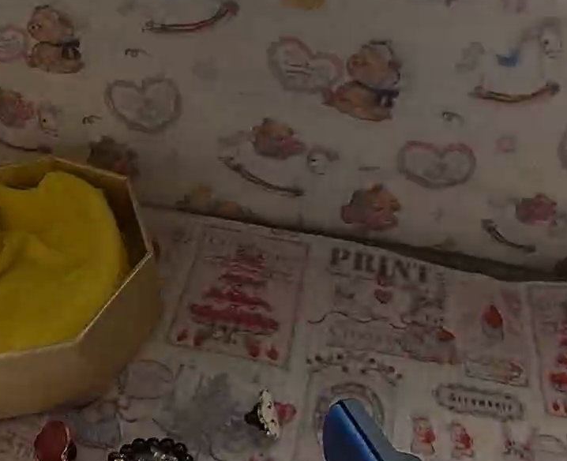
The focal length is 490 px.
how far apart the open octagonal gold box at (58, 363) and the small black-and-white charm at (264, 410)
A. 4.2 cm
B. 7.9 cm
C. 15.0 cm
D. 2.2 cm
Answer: B
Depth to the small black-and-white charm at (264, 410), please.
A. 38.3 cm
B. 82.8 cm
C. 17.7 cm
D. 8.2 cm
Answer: C
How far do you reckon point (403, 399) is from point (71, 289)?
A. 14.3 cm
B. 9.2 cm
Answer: A
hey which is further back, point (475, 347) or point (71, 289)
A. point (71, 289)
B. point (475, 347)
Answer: B
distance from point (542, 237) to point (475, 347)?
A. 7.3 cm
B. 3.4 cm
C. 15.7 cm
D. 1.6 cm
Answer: A
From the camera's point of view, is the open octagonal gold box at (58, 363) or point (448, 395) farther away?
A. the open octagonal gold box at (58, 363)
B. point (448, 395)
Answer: B
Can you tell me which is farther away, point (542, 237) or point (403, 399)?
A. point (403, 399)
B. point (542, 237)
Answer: B
